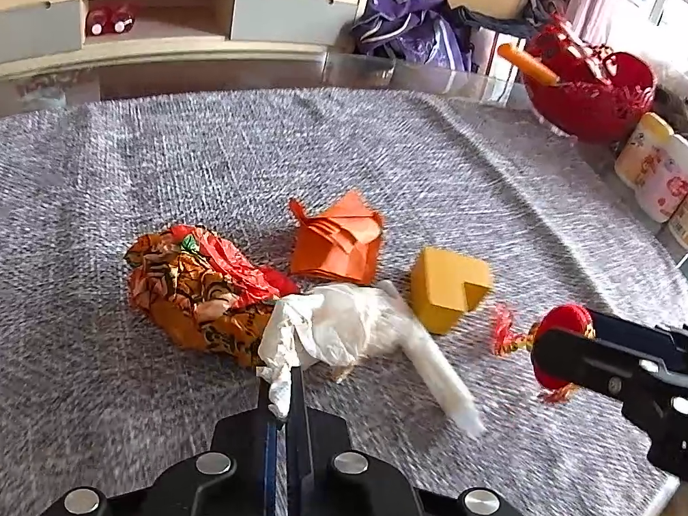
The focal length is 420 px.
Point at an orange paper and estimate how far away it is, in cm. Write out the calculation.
Location: (336, 244)
Edge pixels: (296, 238), (381, 237)
Apparent size = √((381 − 296)² + (238 − 237)²) = 85 px
Actual size ≈ 4.3 cm
Depth = focal length × actual size / apparent size = 420 × 4.3 / 85 = 21.2 cm
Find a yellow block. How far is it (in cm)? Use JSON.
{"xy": [450, 283], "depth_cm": 19.1}
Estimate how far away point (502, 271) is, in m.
0.236
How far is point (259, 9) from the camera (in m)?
1.218
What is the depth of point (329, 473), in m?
0.077
